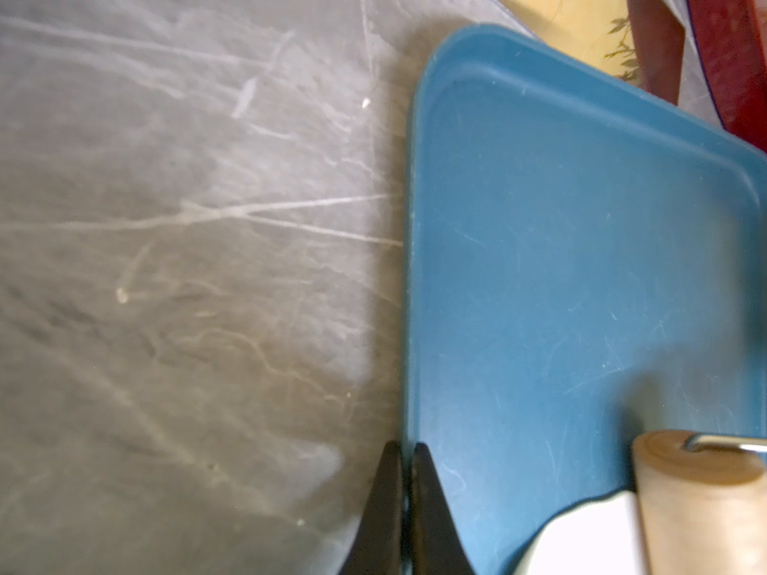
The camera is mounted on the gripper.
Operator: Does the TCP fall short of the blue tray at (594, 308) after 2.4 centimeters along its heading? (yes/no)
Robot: Yes.
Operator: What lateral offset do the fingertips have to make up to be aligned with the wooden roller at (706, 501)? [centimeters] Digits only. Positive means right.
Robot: 10.9
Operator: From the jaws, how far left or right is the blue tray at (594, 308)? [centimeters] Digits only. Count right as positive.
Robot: 8.1
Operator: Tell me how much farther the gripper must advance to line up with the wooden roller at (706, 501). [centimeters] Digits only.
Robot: 0.6
